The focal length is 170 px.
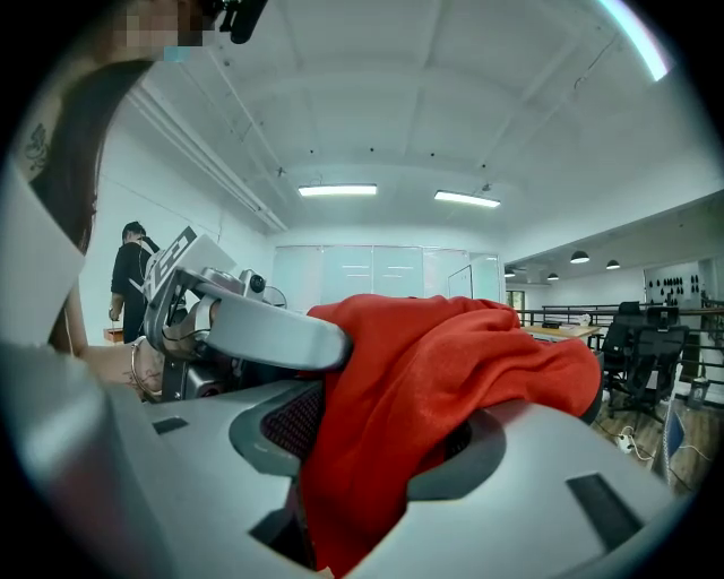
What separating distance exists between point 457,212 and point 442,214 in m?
0.44

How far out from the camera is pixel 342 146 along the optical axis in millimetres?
2509

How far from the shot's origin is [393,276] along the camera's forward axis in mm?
3733

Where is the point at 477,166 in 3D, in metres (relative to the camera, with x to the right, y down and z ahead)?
(2.282, -2.481, 2.615)

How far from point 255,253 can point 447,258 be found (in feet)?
14.29

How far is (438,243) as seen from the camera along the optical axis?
3780 millimetres

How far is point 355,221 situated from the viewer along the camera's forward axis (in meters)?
3.81

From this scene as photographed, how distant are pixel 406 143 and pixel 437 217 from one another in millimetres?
1938

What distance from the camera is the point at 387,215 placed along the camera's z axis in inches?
150.32

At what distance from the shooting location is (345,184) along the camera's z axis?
2.41 meters

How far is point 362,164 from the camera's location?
2.76m

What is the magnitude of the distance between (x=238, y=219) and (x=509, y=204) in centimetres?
612.5

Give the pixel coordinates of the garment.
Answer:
(453, 352)

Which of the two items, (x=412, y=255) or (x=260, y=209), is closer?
(x=260, y=209)

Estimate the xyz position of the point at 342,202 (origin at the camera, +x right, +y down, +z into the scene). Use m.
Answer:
(-0.532, -2.076, 3.797)

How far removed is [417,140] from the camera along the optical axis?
230.3 cm

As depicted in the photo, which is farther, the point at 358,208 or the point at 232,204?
the point at 358,208
